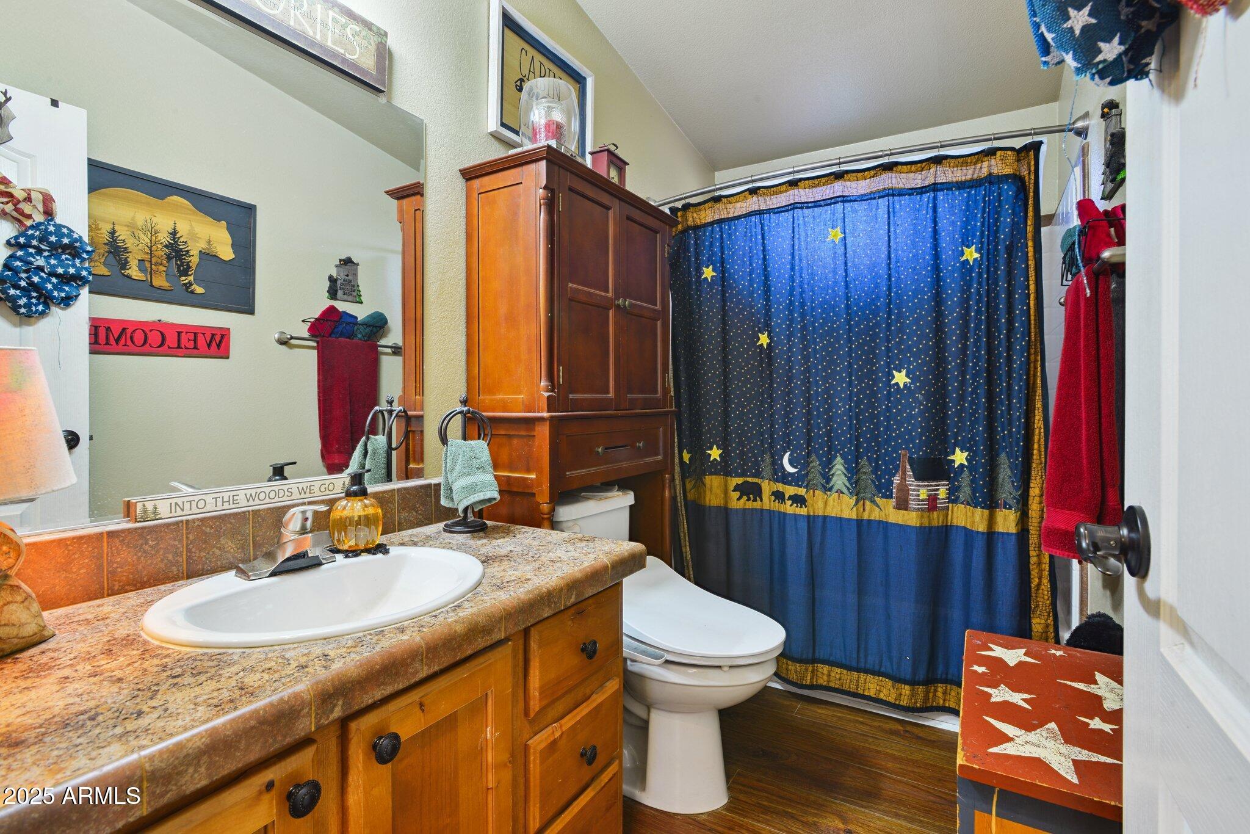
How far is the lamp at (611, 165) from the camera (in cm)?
188.1
